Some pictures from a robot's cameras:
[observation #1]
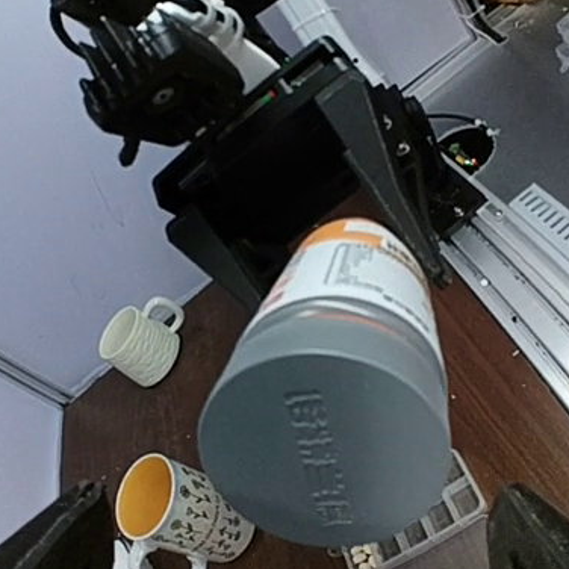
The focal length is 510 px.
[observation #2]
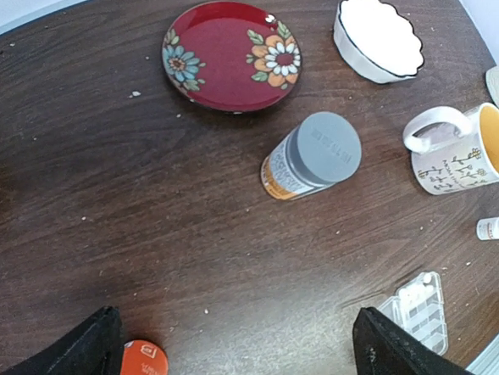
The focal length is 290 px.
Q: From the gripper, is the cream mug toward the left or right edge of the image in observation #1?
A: left
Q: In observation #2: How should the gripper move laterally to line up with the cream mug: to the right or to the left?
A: right
